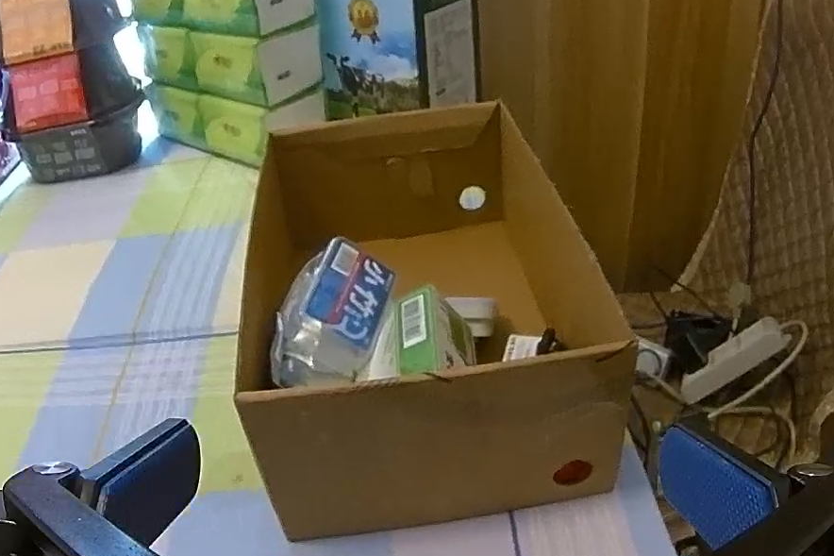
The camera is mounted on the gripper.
In terms of the image's left and right, which way does the open cardboard box at pixel [432, 453] go to reach the power strip?
right
Going by the photo, to move the power strip to where the green carton at pixel [422, 335] is, would you go right or left?
left
Would a finger opening of 0.032 metres be too small for the blue label? (Y/N)
Y
Is the power strip supposed to come closer to the camera or go farther from the camera to get to the green carton at pixel [422, 335]?
closer
vertically in the picture, does the open cardboard box at pixel [432, 453] go down or up to reach the green carton at pixel [422, 335]?
up
Direction in the image for moving the blue label to the open cardboard box at pixel [432, 453]? Answer up or down.
down
which direction does the power strip need to be dragged to reach the blue label, right or left?
left
